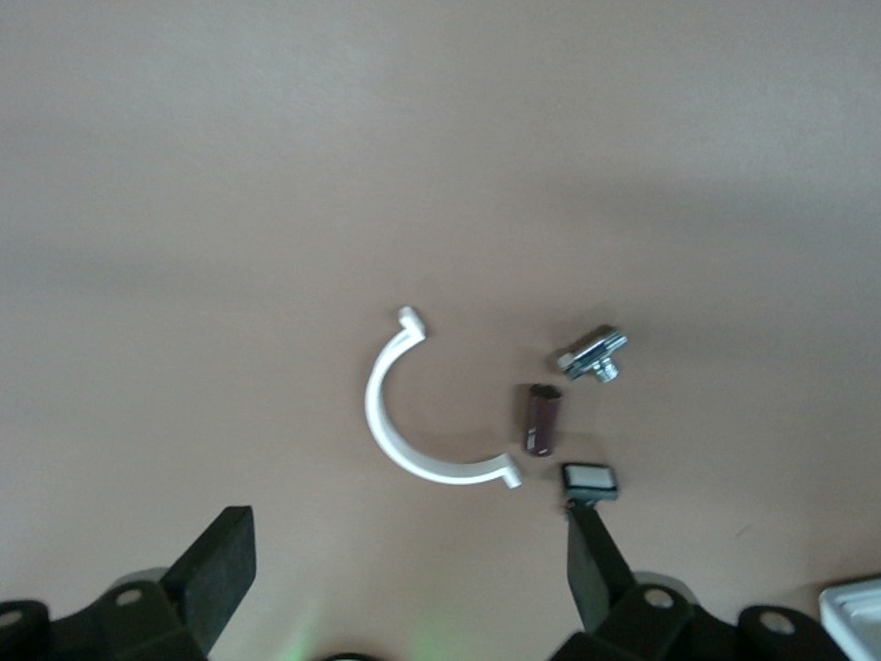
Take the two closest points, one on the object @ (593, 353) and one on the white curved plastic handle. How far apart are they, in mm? 89
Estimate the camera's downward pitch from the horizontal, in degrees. 69
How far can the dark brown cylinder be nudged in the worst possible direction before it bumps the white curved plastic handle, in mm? 17
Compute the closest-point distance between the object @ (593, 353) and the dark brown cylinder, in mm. 16
